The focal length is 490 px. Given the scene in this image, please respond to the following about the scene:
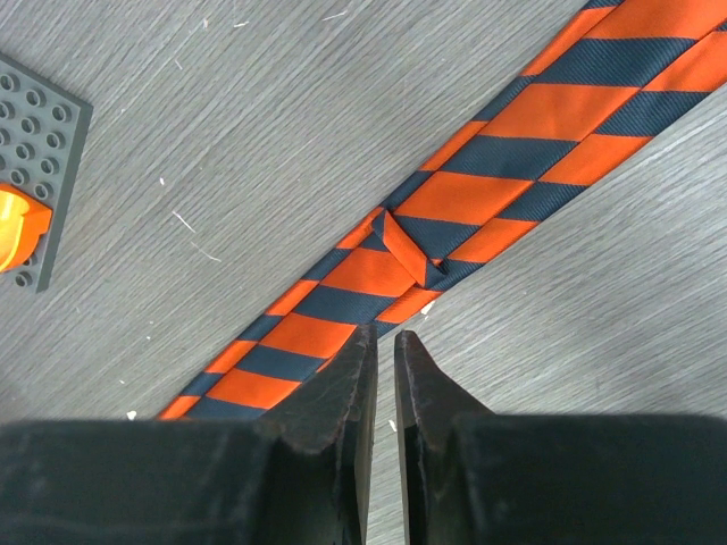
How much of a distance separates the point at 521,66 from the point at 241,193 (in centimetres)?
15.5

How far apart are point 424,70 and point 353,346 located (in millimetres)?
156

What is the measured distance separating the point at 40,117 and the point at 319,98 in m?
0.158

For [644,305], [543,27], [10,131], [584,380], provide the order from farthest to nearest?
[10,131]
[584,380]
[644,305]
[543,27]

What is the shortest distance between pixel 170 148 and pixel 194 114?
0.024m

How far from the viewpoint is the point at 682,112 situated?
201 mm

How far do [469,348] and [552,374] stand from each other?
47 mm

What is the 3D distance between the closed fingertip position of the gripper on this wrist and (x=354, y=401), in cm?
6.0

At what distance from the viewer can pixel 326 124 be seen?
0.247 meters

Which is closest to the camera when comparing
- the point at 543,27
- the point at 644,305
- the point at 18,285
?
the point at 543,27

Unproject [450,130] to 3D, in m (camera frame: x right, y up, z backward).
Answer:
(0.042, 0.068, -0.233)

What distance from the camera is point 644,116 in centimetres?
20.2

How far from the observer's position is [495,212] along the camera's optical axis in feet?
0.761

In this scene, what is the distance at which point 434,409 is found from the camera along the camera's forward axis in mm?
83

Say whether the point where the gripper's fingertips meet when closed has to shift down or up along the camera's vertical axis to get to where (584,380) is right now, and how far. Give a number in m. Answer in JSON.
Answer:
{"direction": "down", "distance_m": 0.039}

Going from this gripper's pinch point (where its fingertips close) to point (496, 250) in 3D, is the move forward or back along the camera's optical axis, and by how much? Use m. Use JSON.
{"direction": "forward", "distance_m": 0.089}

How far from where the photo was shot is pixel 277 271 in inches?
11.07

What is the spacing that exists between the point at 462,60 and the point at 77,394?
33.1 cm

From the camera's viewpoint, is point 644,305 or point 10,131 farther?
point 10,131

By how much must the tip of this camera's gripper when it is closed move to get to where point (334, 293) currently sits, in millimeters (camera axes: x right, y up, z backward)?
(-22, 8, -121)

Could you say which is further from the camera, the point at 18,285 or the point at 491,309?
the point at 18,285

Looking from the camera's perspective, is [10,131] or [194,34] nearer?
[194,34]

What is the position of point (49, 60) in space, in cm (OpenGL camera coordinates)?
(-16.8, 11.3, -27.3)

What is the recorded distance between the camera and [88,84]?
272 mm

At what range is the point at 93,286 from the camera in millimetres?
317

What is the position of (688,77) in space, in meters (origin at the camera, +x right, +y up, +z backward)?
(0.135, 0.081, -0.195)

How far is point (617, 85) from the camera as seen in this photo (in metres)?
0.201
